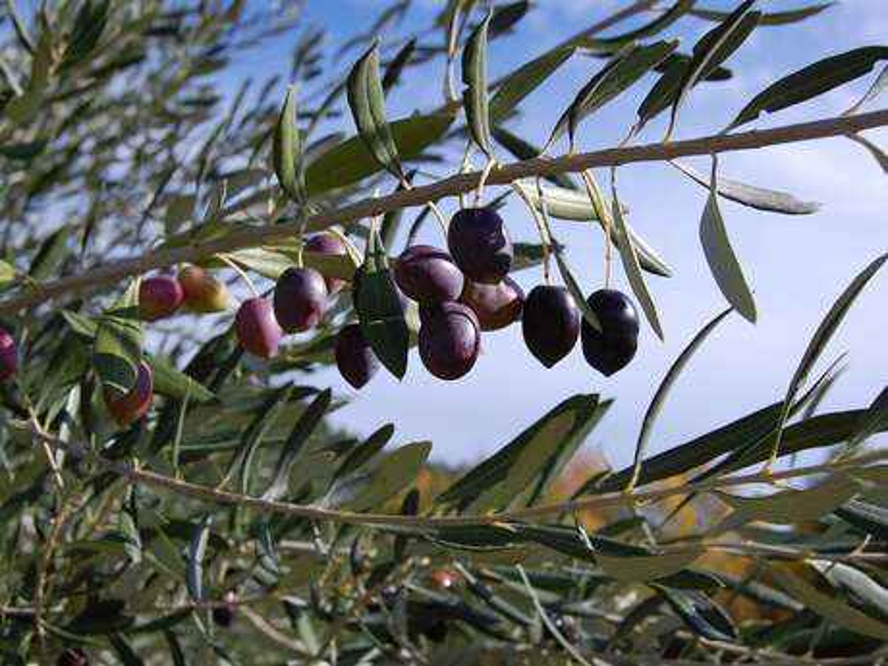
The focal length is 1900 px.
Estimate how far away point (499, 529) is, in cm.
54.0
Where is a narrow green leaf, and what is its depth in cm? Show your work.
Position in the image: (666, 390)
Edge pixels: (630, 485), (726, 309)
Size in the image = √((726 − 630)² + (485 − 309)²) = 200 px
Real size ≈ 5.9 cm
Distance = focal length × real size ÷ size in the image = 1900 × 5.9 ÷ 200 = 56.0 cm
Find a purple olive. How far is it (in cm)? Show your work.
Position in the image: (612, 333)
Edge pixels: (607, 375), (614, 290)
Size in the image = √((614 − 607)² + (375 − 290)²) = 85 px
Real size ≈ 2.3 cm
Distance = focal length × real size ÷ size in the image = 1900 × 2.3 ÷ 85 = 51.4 cm
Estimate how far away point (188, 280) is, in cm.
66.1
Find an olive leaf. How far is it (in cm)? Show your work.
Position in the image: (724, 255)
Edge pixels: (713, 159), (749, 321)
Size in the image = √((749 − 713)² + (321 − 159)²) = 166 px
Real size ≈ 4.2 cm
Distance = focal length × real size ÷ size in the image = 1900 × 4.2 ÷ 166 = 48.1 cm
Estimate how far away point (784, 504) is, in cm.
49.9
